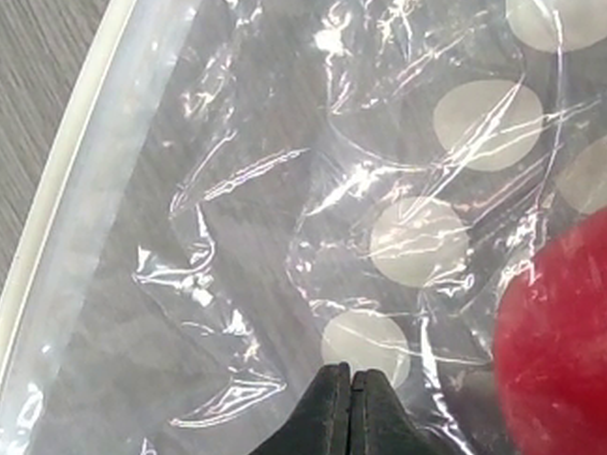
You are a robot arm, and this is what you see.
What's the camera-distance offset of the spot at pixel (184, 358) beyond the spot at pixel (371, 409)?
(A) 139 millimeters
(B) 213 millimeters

A

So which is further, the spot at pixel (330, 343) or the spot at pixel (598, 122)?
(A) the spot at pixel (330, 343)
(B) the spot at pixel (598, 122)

A

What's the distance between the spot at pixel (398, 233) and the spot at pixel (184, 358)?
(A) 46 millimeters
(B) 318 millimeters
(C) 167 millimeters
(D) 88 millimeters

D

